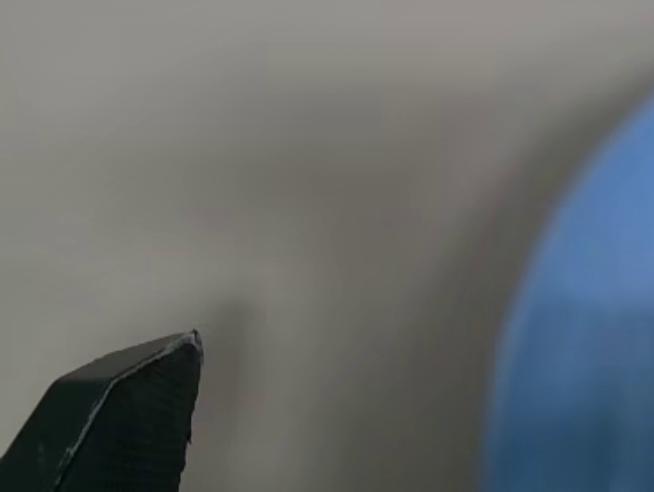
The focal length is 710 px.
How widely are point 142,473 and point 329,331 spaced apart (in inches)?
1.98

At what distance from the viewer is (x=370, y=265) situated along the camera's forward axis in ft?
0.426

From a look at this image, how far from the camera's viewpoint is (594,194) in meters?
0.110

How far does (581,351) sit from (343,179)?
0.058 metres

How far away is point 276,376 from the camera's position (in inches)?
4.74

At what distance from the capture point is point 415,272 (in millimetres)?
128

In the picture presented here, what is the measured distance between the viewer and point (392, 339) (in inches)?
4.78

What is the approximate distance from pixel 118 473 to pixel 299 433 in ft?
0.143

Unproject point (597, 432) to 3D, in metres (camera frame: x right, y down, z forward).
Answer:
(0.040, 0.028, 0.101)

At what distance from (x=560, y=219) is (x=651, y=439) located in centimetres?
3.6

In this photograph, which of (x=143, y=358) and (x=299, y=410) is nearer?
(x=143, y=358)

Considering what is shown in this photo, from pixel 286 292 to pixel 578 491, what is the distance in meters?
0.060

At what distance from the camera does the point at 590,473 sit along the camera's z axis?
9.8 centimetres

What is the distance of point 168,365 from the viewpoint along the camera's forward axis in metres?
0.092

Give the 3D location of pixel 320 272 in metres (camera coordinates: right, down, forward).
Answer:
(-0.001, 0.005, 0.131)

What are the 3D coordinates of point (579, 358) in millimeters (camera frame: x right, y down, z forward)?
(38, 17, 104)

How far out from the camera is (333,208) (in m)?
0.138

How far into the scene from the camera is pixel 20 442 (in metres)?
0.069

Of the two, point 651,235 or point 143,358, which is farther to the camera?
point 651,235
